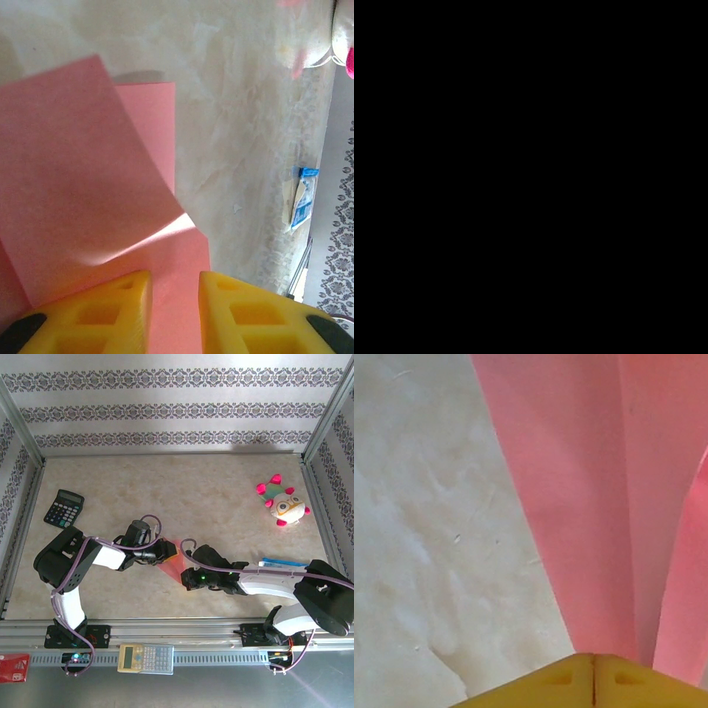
Guess how far the paper at (603, 451) is from the lens. I need it in millimetres. Roughly is fine. Number only. -> 119
Taking depth into account, what's the distance between point (543, 538) and the paper at (603, 451)? I need it in millimetres. Roughly is fine. Number only. -> 30
Given 300 mm, is point (666, 530) nearer the camera than that? Answer yes or no. -> Yes.
